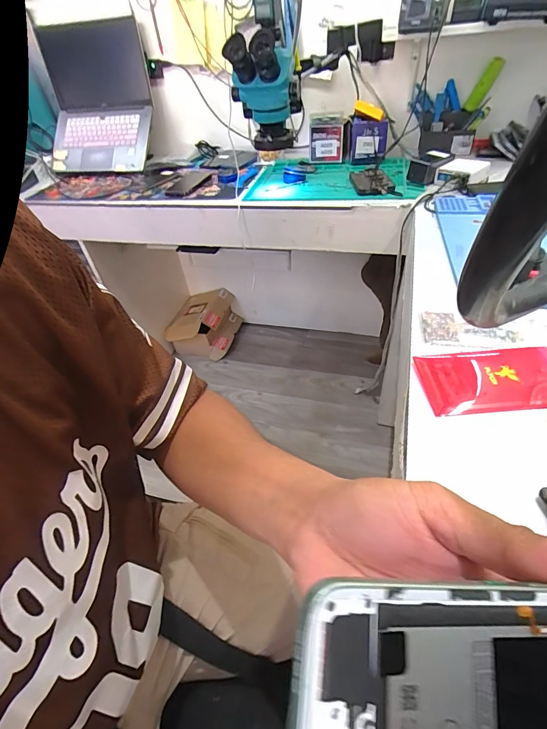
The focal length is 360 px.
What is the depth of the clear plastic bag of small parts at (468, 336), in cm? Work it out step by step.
Endpoints: (421, 331), (522, 337)
Actual size ≈ 13.3 cm
Size in pixels = √((522 - 421)² + (337 - 331)²) = 101 px
Depth = focal length × actual size / size in pixels = 360 × 13.3 / 101 = 47.4 cm
